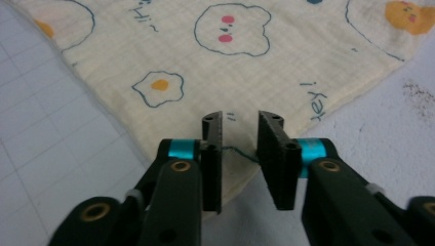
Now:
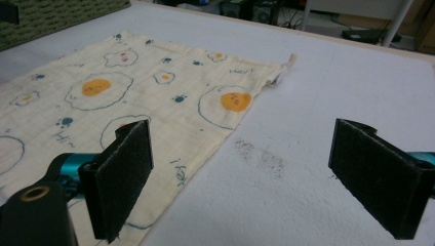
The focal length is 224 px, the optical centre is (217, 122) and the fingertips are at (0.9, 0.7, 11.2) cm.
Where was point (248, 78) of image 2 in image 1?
out of view
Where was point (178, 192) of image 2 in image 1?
[309, 128]
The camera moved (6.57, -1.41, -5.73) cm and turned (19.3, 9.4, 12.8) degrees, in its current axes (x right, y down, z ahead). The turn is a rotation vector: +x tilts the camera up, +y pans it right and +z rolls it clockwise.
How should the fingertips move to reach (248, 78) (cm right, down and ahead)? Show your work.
Match in image 1: out of view, so can't triangulate
Estimated depth ~ 29.1 cm
Right of the camera = (x - centre x) * depth / focal length = (248 - 217) * 29.1 / 224 = 4.0 cm
Down from the camera = (y - centre y) * depth / focal length = (78 - 122) * 29.1 / 224 = -5.7 cm
Offset = (right, down, depth) - fingertips = (4.0, -5.7, 29.1) - (0.9, 0.7, 11.2) = (3.1, -6.4, 17.9) cm
Would closing now pinch that exact spot? no
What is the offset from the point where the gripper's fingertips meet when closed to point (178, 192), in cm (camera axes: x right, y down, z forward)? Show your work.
Match in image 1: (309, 128)
Lens distortion: small
With the camera's turn undone = (309, 128) rotated by (-19.3, -9.4, -12.8) degrees = (279, 187)
Disparity in x = 279 - 178 = 101 px
Pixels from centre = 279 - 217 = 62 px
Depth = (focal length * move right - pixels from centre * move ahead) / disparity = (224 * 6.57 - 62 * (-5.73)) / 101 = (1471.68 - (-355.26)) / 101 = 1826.94 / 101 = 18.1 cm
Right of the camera = (x - centre x) * depth / focal length = (178 - 217) * 18.1 / 224 = -3.2 cm
Down from the camera = (y - centre y) * depth / focal length = (192 - 122) * 18.1 / 224 = 5.7 cm
Offset = (right, down, depth) - fingertips = (-3.2, 5.7, 18.1) - (0.9, 0.7, 11.2) = (-4.1, 5.0, 6.9) cm
Would closing now pinch that exact spot? no
